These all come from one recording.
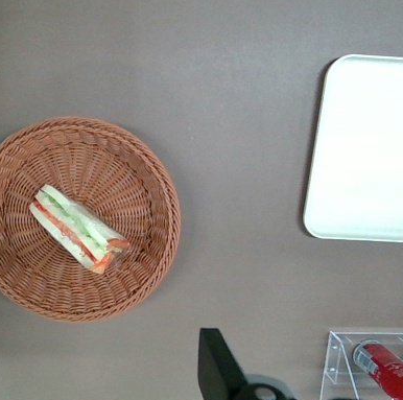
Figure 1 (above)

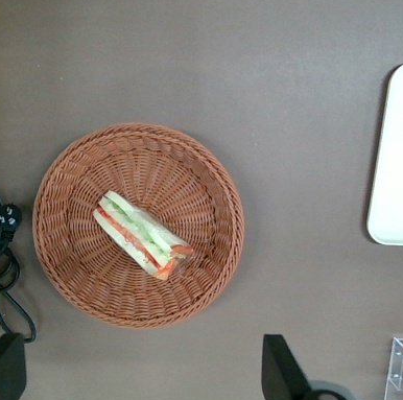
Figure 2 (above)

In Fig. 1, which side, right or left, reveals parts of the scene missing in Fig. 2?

right

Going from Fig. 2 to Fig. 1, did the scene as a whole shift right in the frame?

no

